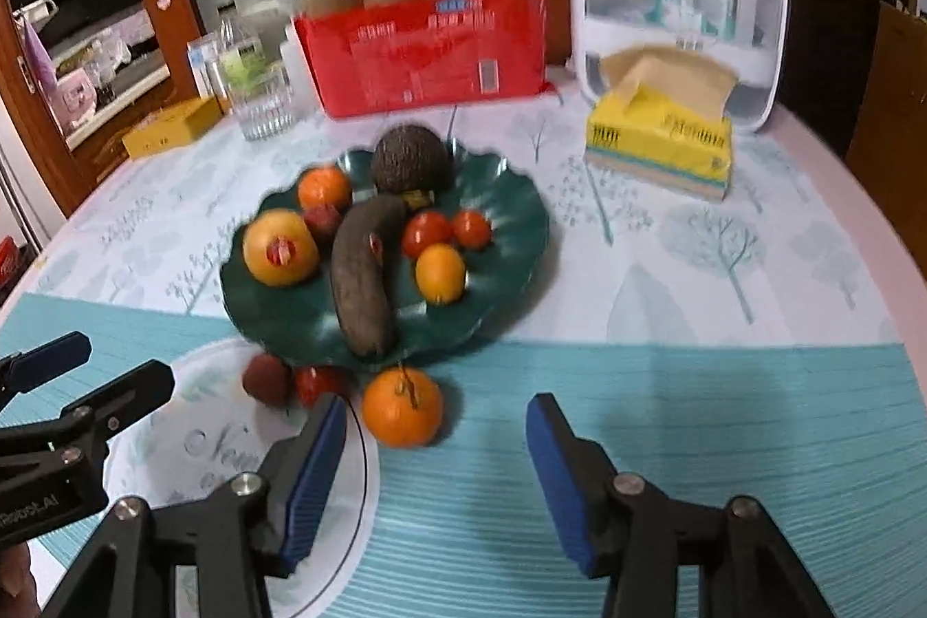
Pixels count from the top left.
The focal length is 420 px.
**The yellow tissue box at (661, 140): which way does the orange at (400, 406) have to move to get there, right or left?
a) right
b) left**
a)

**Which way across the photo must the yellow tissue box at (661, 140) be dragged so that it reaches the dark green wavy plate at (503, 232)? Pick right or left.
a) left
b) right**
a)

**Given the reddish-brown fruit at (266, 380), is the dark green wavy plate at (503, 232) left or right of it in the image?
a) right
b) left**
a)

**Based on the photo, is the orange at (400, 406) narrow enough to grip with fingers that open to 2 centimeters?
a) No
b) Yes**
a)

